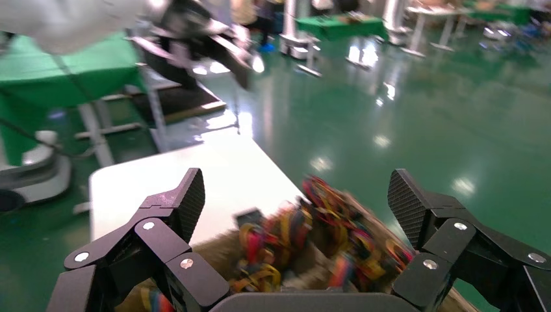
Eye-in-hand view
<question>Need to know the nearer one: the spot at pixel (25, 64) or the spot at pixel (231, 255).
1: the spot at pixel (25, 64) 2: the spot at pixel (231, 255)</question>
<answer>2</answer>
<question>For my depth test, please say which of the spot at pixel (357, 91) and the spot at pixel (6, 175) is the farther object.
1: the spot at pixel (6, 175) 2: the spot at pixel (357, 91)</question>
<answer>2</answer>
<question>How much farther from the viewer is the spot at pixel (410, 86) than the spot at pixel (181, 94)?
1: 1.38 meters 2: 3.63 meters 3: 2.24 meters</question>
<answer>1</answer>
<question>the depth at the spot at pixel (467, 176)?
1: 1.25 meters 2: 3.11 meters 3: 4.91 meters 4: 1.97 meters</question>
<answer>4</answer>
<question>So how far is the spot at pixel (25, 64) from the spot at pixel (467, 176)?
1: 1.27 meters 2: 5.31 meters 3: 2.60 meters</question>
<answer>3</answer>
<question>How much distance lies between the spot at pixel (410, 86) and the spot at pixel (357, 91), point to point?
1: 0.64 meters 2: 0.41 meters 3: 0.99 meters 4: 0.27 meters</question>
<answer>1</answer>
